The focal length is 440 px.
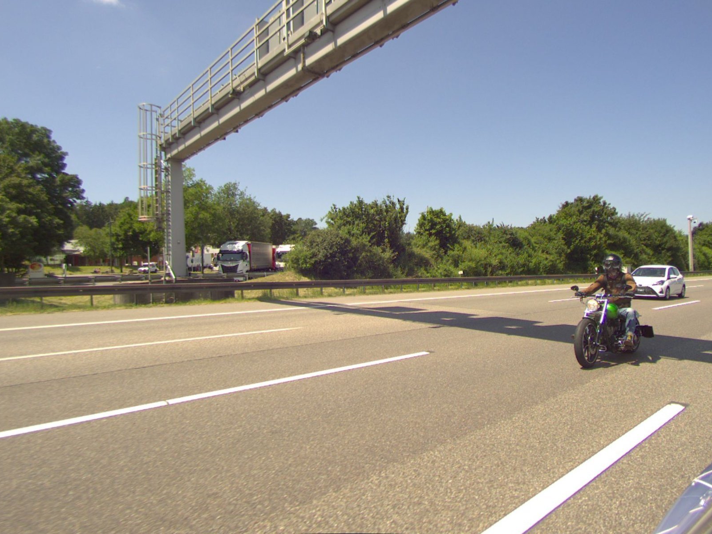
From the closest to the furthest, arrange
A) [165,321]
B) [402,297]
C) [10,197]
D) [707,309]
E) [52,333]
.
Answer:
[52,333]
[165,321]
[707,309]
[402,297]
[10,197]

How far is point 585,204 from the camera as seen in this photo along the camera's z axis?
192 ft

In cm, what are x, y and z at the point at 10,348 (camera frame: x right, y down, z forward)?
(-595, 135, 761)

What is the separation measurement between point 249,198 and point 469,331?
4757 centimetres

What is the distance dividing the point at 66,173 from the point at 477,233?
5414cm

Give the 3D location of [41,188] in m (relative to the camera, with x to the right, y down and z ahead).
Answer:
(-36.62, -8.79, 51.07)

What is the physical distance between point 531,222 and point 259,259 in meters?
30.9

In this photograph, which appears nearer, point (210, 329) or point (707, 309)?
point (210, 329)

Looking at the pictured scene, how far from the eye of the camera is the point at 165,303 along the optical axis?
16781 mm

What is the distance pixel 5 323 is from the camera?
35.4 feet

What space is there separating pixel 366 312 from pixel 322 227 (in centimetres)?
1826

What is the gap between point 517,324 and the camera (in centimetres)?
1090

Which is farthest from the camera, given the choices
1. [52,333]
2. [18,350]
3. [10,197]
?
[10,197]

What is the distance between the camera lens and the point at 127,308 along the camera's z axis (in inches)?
564

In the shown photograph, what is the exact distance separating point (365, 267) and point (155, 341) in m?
22.2

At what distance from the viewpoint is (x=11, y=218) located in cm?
3989

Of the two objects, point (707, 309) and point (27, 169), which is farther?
point (27, 169)

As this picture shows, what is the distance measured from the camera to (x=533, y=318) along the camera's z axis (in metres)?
12.0

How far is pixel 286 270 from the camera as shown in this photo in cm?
2848

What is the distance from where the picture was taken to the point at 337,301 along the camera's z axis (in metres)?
17.3

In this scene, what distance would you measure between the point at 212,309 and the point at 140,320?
315 cm

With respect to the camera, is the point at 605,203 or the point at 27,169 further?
the point at 605,203

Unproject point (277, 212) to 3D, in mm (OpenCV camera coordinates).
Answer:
(-12697, -8558, 71639)
